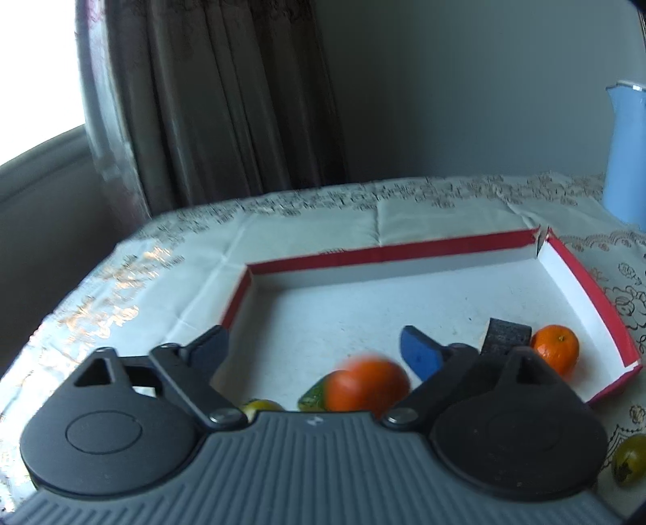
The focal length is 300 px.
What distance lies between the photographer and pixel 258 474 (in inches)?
1.71

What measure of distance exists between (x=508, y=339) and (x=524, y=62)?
1.00 meters

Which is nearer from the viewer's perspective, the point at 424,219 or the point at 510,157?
the point at 424,219

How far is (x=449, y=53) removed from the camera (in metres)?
0.78

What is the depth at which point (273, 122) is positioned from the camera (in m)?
0.86

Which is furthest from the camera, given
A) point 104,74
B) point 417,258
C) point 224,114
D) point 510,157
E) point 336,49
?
point 336,49

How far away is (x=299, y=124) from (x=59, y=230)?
87.3 cm

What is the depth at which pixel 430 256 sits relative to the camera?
0.28 m

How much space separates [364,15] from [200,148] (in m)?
0.80

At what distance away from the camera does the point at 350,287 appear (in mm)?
285

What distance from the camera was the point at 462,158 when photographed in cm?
95.2

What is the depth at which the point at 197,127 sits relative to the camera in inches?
26.01

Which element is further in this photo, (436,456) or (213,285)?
(213,285)

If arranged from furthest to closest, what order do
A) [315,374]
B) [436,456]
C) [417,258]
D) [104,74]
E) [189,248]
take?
[104,74] → [189,248] → [417,258] → [315,374] → [436,456]

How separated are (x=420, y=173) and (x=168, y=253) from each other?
0.95 m

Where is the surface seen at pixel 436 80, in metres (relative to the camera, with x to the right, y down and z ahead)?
(0.422, -0.609, 0.856)

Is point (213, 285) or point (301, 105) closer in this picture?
point (213, 285)

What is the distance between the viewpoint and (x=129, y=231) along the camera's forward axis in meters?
0.66

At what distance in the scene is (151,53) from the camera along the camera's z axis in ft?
1.67

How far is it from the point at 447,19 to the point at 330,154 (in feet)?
2.42

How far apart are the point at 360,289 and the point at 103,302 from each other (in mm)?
346

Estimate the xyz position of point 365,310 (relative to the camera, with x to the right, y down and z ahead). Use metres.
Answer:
(0.043, 0.047, 0.257)

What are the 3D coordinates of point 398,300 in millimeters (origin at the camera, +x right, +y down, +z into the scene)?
(74, 39, 258)
